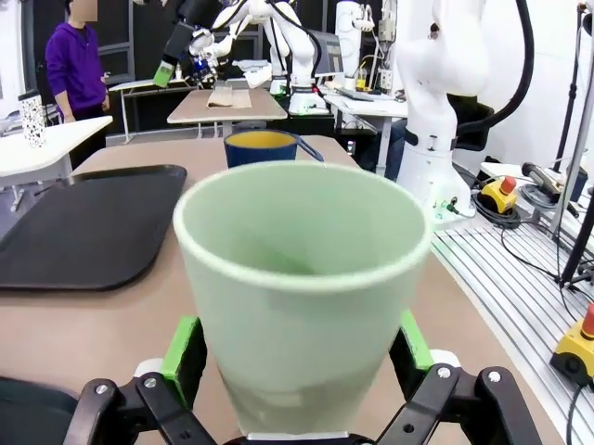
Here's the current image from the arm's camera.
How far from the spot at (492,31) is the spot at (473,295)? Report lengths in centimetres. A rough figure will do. 322 cm
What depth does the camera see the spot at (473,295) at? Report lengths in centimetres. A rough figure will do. 52 cm
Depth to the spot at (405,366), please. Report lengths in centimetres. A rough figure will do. 11 cm
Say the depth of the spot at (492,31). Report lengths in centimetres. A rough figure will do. 245 cm
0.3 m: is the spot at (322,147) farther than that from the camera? Yes
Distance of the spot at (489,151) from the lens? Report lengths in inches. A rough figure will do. 114 in
